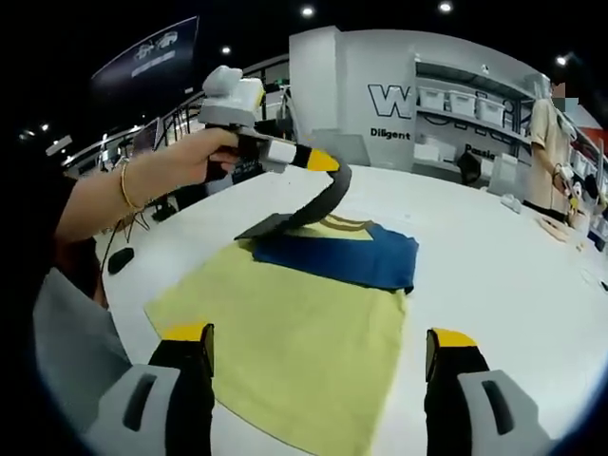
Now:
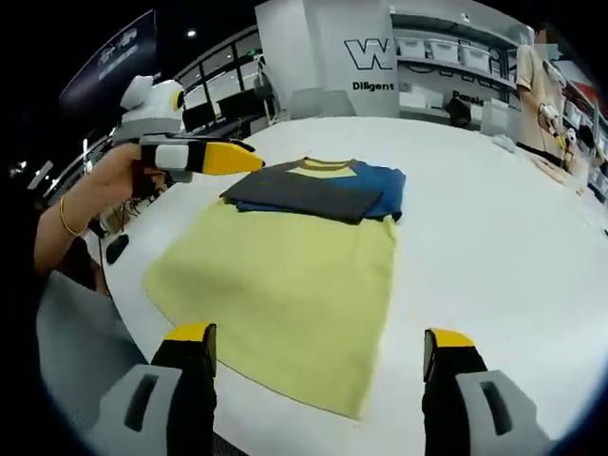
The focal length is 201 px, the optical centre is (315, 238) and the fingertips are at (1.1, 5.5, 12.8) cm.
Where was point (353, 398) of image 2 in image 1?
[356, 450]
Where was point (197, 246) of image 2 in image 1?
[208, 287]
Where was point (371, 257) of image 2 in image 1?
[381, 328]
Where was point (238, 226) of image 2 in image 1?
[252, 275]
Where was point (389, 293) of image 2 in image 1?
[396, 362]
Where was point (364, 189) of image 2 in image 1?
[379, 256]
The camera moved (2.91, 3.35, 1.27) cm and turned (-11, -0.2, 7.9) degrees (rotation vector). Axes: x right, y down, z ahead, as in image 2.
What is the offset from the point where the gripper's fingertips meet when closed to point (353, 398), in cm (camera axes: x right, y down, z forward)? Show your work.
Match in image 1: (356, 450)
Lens distortion: too large to triangulate
Depth ≈ 11.8 cm
Right of the camera ≈ 3.0 cm
Down from the camera ≈ 12.6 cm
From the fingertips = (right, down, depth) - fingertips = (3.0, 12.6, 11.8) - (1.1, 5.5, 12.8) = (1.9, 7.1, -1.0) cm
Between the fingers? no
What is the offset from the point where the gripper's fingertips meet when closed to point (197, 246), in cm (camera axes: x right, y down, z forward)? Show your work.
Match in image 1: (208, 287)
Lens distortion: too large to triangulate
Depth ≈ 28.8 cm
Right of the camera ≈ -19.5 cm
Down from the camera ≈ 1.4 cm
From the fingertips = (right, down, depth) - fingertips = (-19.5, 1.4, 28.8) - (1.1, 5.5, 12.8) = (-20.6, -4.1, 16.0) cm
Between the fingers? no
